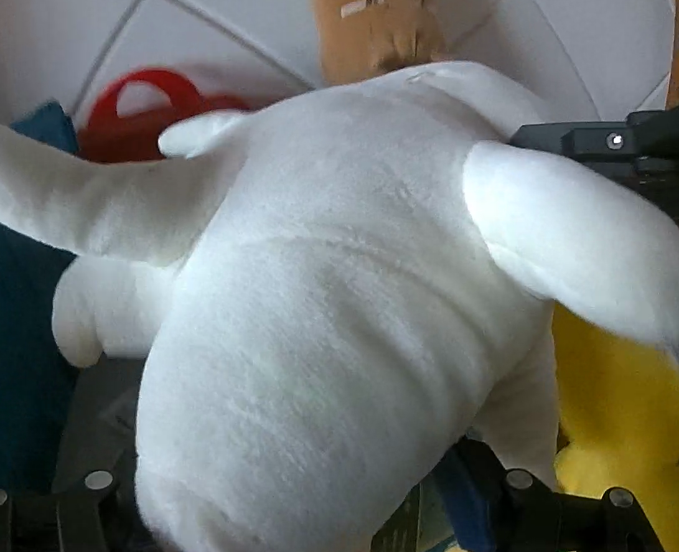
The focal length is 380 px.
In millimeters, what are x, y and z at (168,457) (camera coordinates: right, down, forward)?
(-32, 35, 62)

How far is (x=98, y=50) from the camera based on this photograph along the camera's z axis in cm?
40.0

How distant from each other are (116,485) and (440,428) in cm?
7.1

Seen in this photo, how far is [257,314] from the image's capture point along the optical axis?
6.8 centimetres

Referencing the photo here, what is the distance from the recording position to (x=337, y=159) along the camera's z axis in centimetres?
7.8

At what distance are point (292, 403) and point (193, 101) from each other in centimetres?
46.1

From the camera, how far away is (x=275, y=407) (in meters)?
0.06

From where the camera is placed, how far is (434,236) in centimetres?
7.3

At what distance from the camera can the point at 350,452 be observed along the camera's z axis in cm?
6.3

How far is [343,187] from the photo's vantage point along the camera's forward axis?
0.07 meters

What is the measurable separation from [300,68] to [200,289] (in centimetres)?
51.7

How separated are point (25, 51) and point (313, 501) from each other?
0.67 meters

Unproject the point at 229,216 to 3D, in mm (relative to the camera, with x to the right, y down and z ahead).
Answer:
(-24, -13, 82)

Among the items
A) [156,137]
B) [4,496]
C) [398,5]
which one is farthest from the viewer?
[156,137]

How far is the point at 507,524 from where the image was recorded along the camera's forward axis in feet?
0.20

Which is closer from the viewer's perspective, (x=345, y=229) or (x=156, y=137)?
(x=345, y=229)

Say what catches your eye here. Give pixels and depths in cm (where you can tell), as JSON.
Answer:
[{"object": "big white plush toy", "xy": [325, 331], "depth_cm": 6.6}, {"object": "yellow plush", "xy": [636, 430]}]

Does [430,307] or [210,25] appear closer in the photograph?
[430,307]
